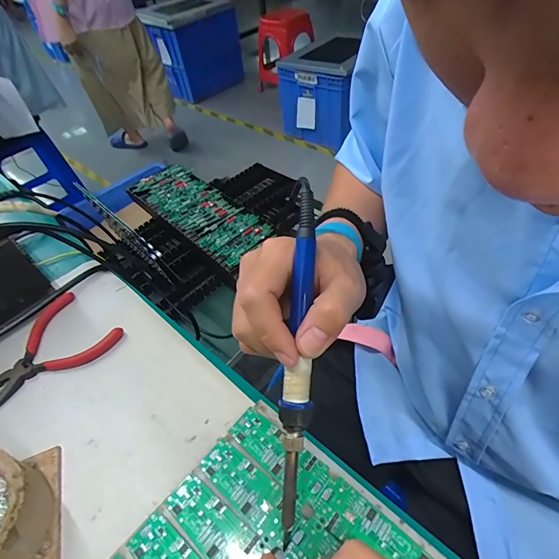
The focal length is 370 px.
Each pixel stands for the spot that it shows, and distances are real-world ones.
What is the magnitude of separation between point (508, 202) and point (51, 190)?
1.69m

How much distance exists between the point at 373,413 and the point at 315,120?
1737 millimetres

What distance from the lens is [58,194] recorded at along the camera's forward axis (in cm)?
154.1

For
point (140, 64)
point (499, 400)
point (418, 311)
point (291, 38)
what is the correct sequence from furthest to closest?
1. point (291, 38)
2. point (140, 64)
3. point (418, 311)
4. point (499, 400)

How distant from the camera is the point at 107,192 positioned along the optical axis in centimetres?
120.1

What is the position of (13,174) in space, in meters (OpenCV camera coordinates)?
(-1.038, -0.410, 1.446)

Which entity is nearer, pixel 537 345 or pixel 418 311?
pixel 537 345

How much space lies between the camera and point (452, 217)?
269 mm

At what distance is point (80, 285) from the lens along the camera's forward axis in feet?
1.27

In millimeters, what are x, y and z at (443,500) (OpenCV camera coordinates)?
(183, 247, 413)

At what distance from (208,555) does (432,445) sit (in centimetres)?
29.4

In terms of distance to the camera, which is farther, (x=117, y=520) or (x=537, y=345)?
(x=537, y=345)

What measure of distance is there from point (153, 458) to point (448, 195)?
0.29 metres

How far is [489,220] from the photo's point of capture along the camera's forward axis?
0.814 ft

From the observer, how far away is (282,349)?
0.21 m

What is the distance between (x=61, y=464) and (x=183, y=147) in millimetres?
2117

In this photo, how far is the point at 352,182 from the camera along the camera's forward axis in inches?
15.89

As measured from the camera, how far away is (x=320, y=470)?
0.24m

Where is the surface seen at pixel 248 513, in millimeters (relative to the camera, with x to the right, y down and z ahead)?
(-19, 147, 232)

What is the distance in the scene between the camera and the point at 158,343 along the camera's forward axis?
33.7cm

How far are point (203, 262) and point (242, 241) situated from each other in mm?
108

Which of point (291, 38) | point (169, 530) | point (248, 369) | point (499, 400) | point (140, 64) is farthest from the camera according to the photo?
point (291, 38)

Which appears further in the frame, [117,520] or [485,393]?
[485,393]
